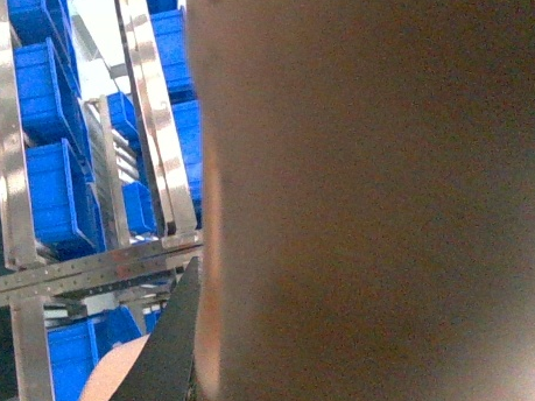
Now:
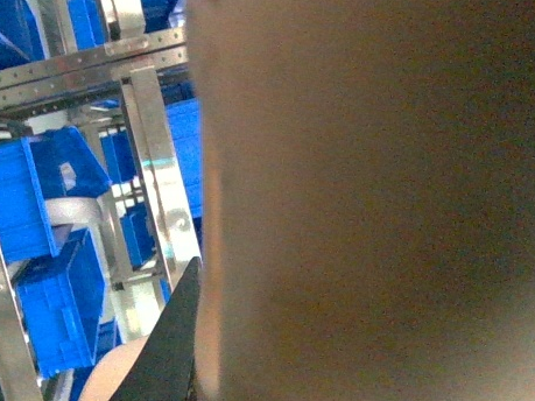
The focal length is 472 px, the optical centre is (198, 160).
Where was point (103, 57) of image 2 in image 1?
[160, 249]
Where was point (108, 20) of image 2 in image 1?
[167, 219]
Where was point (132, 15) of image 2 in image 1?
[186, 214]
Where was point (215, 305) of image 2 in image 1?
on the gripper
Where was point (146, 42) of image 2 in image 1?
[196, 237]
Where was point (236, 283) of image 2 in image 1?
on the gripper
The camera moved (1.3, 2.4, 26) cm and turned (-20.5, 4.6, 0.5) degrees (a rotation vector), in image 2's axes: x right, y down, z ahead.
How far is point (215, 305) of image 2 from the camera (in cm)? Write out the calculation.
Same point in image 1: it moves with the camera, so can't triangulate
Estimated depth ≈ 6.5 cm
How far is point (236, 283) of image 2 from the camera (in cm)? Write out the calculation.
Same point in image 1: it moves with the camera, so can't triangulate
Estimated depth ≈ 5.8 cm
